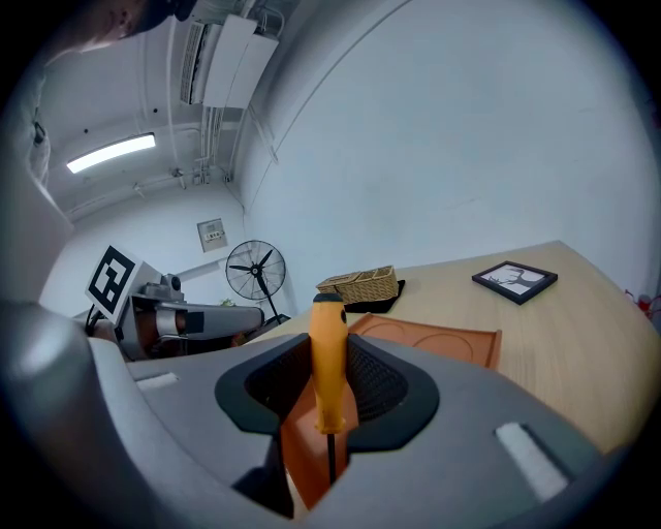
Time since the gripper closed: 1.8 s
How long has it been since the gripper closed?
It has been 1.8 seconds since the gripper closed.
What's the depth of the screwdriver located at x=327, y=360 in this frame (centimetres)? A rough figure will do. Leave out the unit.
10
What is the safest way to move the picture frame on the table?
Hold it by its edges.
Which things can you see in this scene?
Screwdriver, gripper, tray, wicker basket, picture frame, table, fan, ceiling light.
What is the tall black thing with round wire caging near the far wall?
It is a standing fan.
